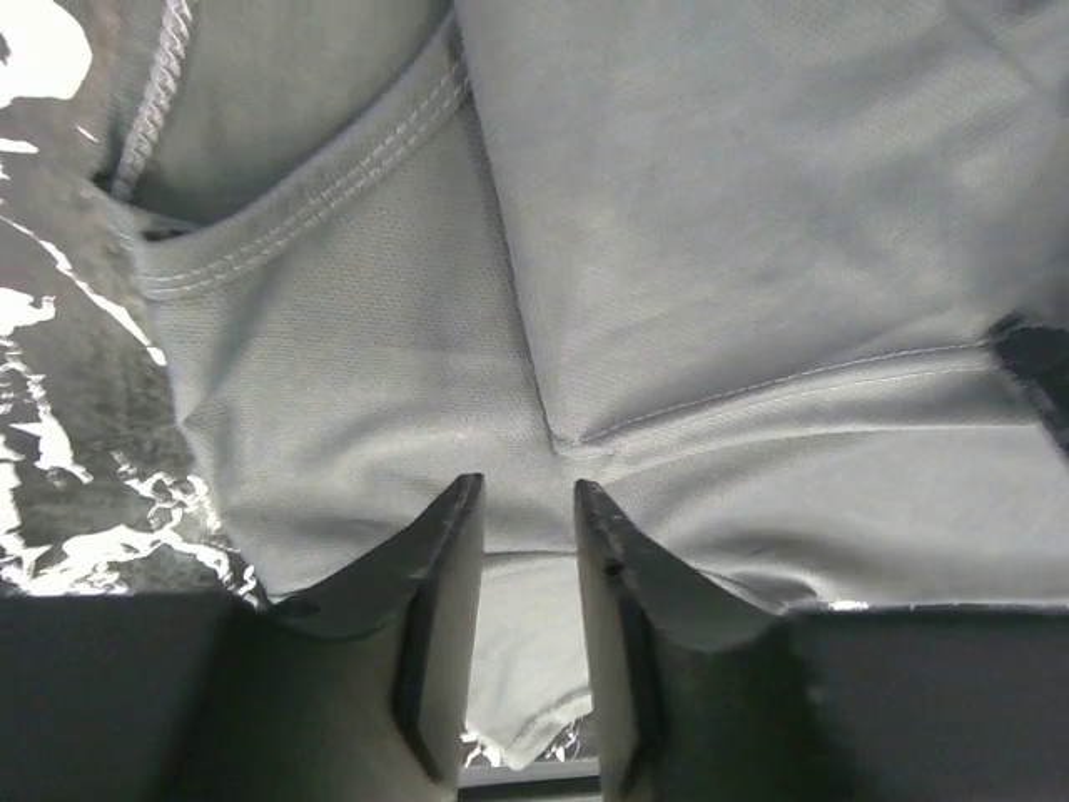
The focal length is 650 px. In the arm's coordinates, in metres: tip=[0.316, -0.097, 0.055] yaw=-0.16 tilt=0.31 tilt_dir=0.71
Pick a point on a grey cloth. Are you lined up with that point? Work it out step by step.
Grey cloth: pixel (729, 246)
Where the gripper would land: (500, 390)
Offset right in the picture ≈ 0.059 m
Offset up in the picture ≈ 0.040 m
Picture right, in the arm's axes = (cos(yaw), sin(yaw)) = (cos(-0.16), sin(-0.16)) = (0.987, -0.159)
Picture up, in the arm's axes = (-sin(yaw), cos(yaw)) = (0.159, 0.987)
Move = offset right * picture right + offset up * picture up = 0.059 * (0.987, -0.159) + 0.040 * (0.159, 0.987) = (0.065, 0.030) m
Target = tip + move = (0.316, -0.097) + (0.065, 0.030) = (0.381, -0.067) m
Length of the move = sqrt(0.065^2 + 0.030^2) = 0.072 m
Lined up (within 0.02 m)? 0.072 >= 0.02, so no
